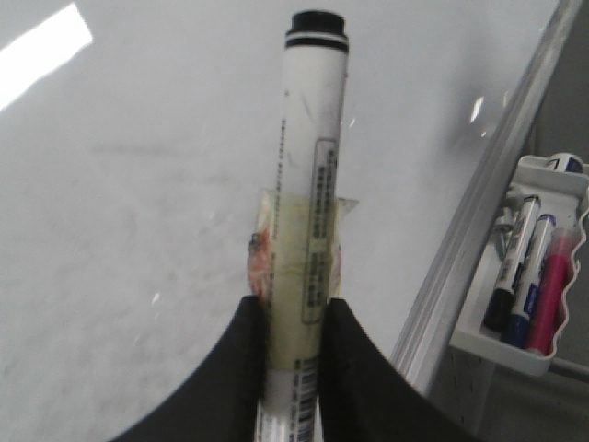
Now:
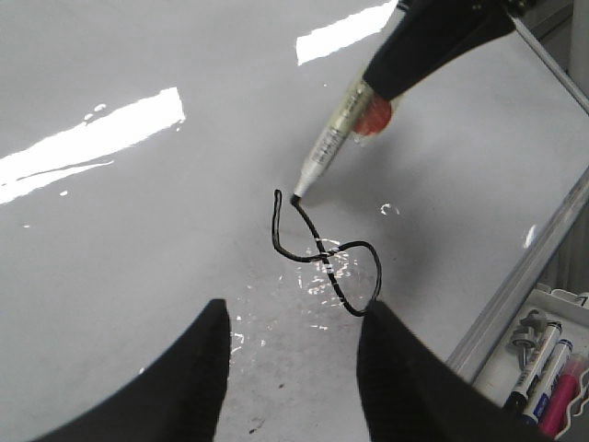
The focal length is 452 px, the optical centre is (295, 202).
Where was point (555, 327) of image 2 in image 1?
[533, 201]
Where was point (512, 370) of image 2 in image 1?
[491, 263]
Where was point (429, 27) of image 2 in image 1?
moved
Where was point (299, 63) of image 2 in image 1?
out of view
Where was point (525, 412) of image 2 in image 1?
[514, 310]
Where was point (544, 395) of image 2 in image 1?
[532, 285]
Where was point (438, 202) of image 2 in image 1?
[377, 62]
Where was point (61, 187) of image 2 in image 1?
out of view
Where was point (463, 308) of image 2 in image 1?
[430, 212]
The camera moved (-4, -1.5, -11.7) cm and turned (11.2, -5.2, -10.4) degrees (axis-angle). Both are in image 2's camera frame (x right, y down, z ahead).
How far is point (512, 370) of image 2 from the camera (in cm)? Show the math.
Match in image 1: (491, 263)
Lens distortion: small
Corrected for the turn = (491, 263) rotated by (-11.2, 5.2, 10.4) degrees = (530, 404)
Shift in y = 404 - 370 = 34 px
Pixels from centre = 404 - 202 = 202 px
Depth = (focal length · move down - pixels from centre · move ahead) / shift = (452 · (-1.5) - 202 · (-11.7)) / 34 = (-678 - (-2363.4)) / 34 = 1685.4 / 34 = 49.6 cm
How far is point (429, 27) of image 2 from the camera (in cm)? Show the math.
Match in image 1: it moved, so can't triangulate
Estimated depth ≈ 20.1 cm
